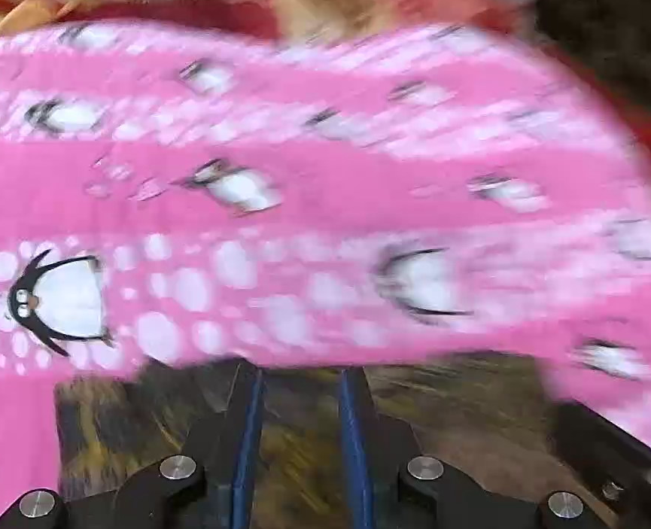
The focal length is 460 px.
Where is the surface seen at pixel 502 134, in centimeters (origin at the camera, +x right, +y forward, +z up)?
(14.7, 35.3, 10.7)

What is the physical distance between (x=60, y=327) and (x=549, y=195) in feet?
1.061

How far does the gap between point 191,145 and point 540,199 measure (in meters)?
0.242

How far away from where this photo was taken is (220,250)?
0.223 meters

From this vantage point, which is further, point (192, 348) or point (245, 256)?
point (245, 256)

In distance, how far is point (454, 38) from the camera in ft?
1.453

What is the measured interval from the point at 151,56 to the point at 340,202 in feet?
0.701

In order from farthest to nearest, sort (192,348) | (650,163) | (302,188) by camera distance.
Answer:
1. (650,163)
2. (302,188)
3. (192,348)

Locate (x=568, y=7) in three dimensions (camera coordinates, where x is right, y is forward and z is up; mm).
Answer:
(639, 948, 666)

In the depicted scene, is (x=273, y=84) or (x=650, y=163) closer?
(x=273, y=84)

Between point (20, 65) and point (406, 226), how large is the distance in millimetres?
310

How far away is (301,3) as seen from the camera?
0.622 metres

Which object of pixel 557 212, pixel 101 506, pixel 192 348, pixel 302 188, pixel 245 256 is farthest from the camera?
pixel 557 212

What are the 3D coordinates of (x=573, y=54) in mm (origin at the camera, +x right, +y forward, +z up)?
(640, 976, 535)

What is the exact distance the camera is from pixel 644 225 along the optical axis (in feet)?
1.057

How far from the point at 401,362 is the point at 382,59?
0.326 m

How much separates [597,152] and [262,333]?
0.365 metres

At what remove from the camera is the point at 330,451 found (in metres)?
0.181

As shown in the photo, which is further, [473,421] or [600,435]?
[473,421]

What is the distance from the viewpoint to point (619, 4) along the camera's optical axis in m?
0.813

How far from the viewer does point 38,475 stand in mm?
150

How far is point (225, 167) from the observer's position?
0.256 meters

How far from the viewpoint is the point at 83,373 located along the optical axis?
0.179 m
